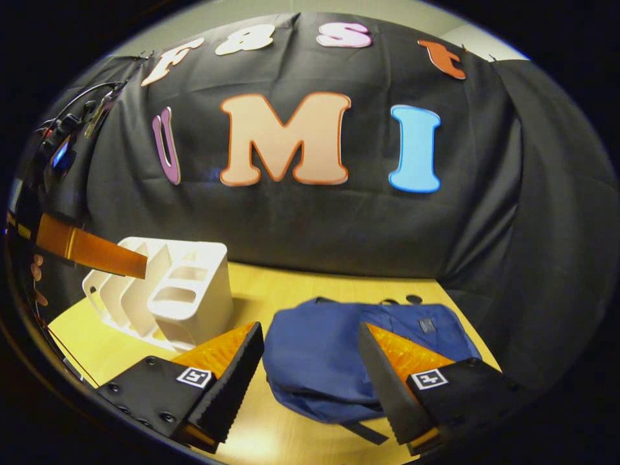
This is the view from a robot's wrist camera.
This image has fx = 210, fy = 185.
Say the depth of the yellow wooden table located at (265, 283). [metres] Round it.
about 0.59 m

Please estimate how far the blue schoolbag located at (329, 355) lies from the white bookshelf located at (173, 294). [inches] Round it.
about 11 in

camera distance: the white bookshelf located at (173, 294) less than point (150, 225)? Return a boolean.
true

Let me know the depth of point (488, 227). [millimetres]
about 542 mm

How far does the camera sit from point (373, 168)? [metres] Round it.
about 0.54 m

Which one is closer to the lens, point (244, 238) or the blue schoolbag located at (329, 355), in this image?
the blue schoolbag located at (329, 355)

